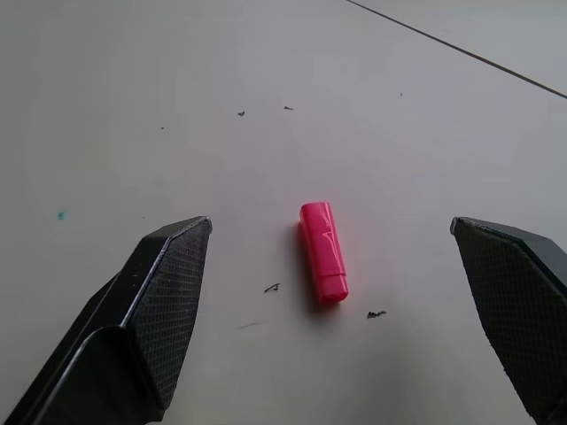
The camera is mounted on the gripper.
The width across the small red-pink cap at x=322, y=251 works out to 1.1 cm.
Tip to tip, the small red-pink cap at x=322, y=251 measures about 3.2 cm.
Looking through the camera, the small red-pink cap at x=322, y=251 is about 10.7 cm away.
